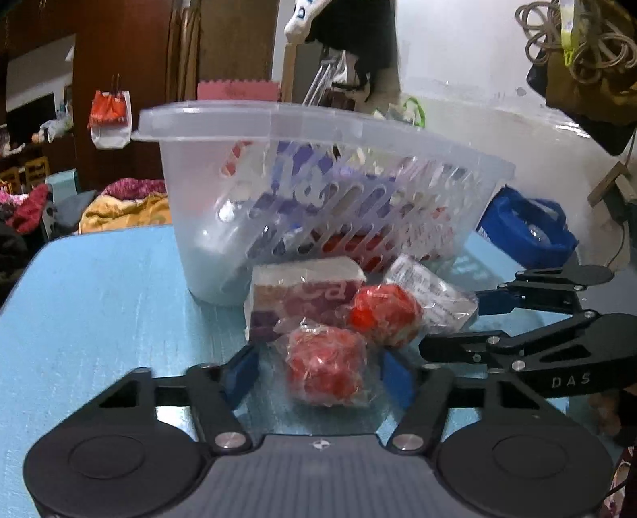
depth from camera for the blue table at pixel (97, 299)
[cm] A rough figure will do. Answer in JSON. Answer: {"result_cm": 18}
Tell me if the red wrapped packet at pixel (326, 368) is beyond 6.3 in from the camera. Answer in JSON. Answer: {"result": false}
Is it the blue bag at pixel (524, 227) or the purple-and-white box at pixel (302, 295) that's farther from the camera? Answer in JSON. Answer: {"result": "blue bag"}
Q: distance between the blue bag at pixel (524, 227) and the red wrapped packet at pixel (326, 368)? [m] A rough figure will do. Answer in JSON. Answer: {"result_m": 0.69}
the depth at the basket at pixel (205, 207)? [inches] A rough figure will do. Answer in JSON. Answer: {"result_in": 6}
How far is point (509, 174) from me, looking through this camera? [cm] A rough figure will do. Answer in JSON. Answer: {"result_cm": 20}
